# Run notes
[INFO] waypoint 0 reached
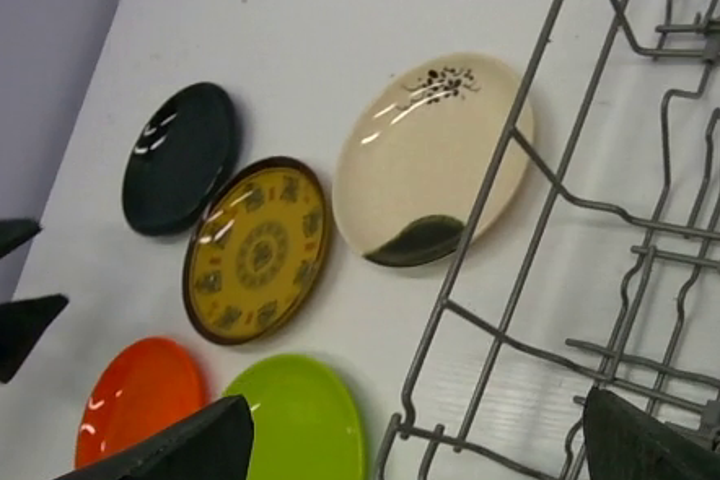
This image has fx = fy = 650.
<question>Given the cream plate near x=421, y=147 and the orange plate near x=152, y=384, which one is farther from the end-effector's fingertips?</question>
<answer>the orange plate</answer>
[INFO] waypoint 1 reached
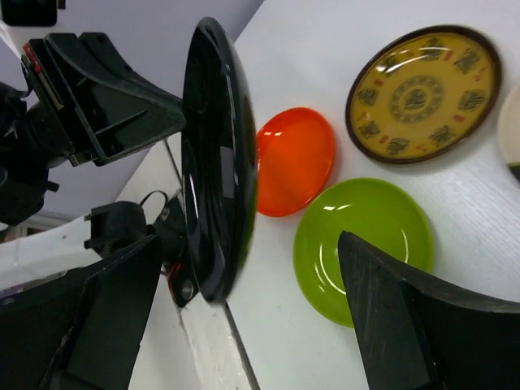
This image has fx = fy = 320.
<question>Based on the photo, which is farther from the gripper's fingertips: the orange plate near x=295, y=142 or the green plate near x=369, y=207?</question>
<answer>the orange plate</answer>
